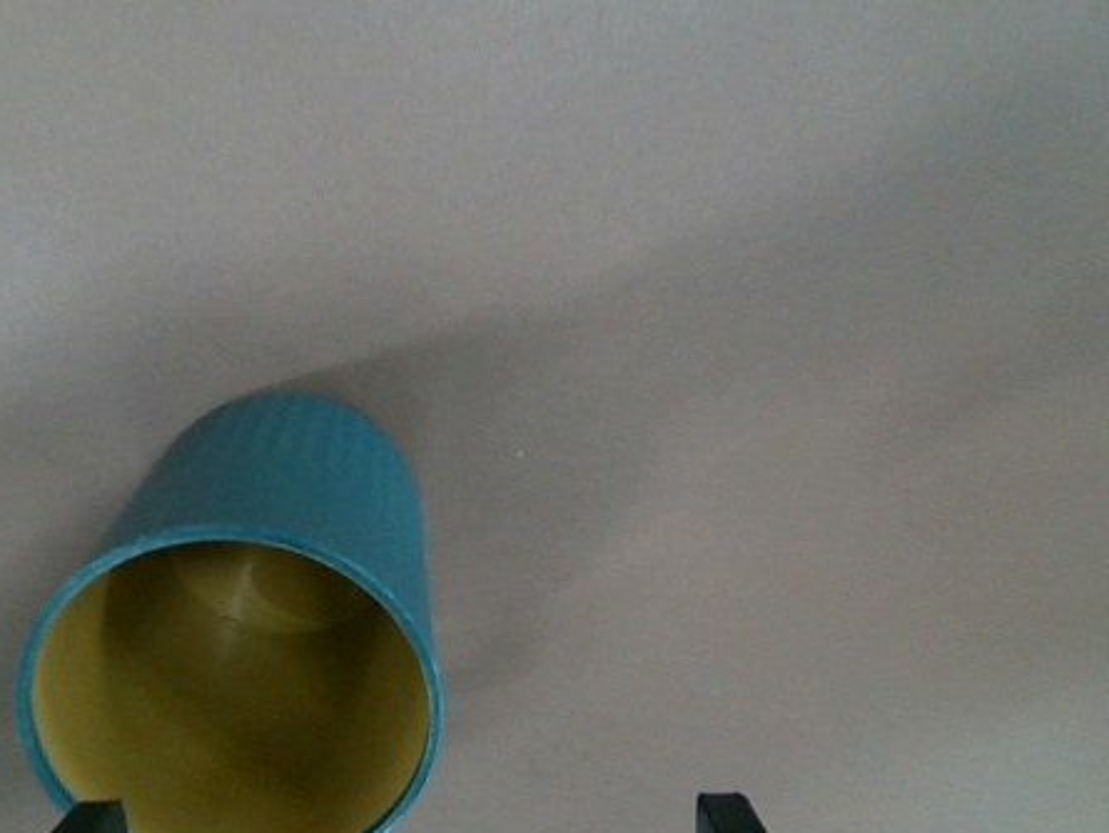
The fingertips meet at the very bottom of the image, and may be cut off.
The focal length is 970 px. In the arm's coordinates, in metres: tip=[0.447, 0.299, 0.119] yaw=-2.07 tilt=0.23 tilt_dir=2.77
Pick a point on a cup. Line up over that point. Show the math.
Cup: at (230, 677)
Going straight down, the gripper lands at: (422, 530)
Error right in the image ≈ -0.049 m
Error up in the image ≈ -0.023 m
Image right, in the arm's axes = (cos(yaw), sin(yaw)) = (cos(-2.07), sin(-2.07)) = (-0.479, -0.878)
Image up, in the arm's axes = (-sin(yaw), cos(yaw)) = (0.878, -0.479)
Move = error right × image right + error up × image up = -0.049 × (-0.479, -0.878) + (-0.023) × (0.878, -0.479) = (0.003, 0.054) m
Goal = tip + move = (0.447, 0.299) + (0.003, 0.054) = (0.450, 0.353) m
Distance to move = √(0.003² + 0.054²) = 0.054 m
Lined up before moving (within 0.02 m)? 0.054 ≥ 0.02, so no
